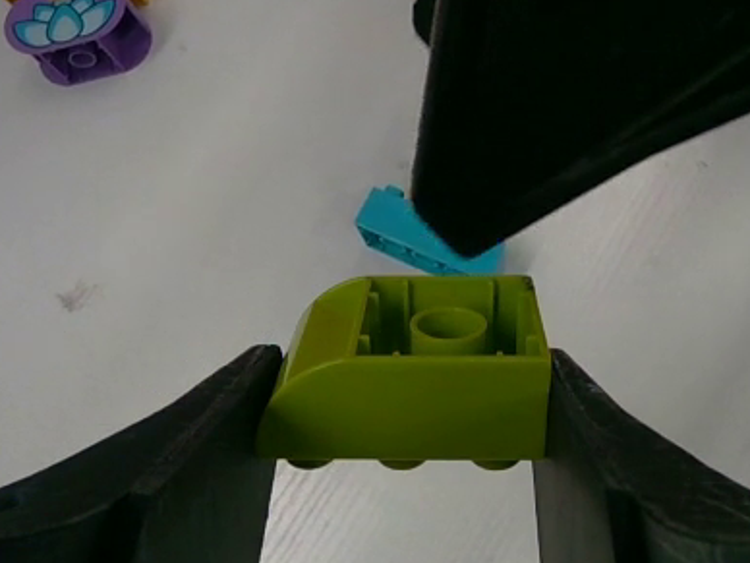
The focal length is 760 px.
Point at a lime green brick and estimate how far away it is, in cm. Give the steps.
Pixel: (410, 368)
Edge pixels: (281, 372), (549, 372)
Apparent size = 549 − 281 = 268 px
Real size ≈ 4.2 cm
Depth = focal length × real size / apparent size = 760 × 4.2 / 268 = 11.9 cm
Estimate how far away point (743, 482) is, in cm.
30.8
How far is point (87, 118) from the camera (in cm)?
39.0
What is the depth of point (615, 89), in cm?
8.6
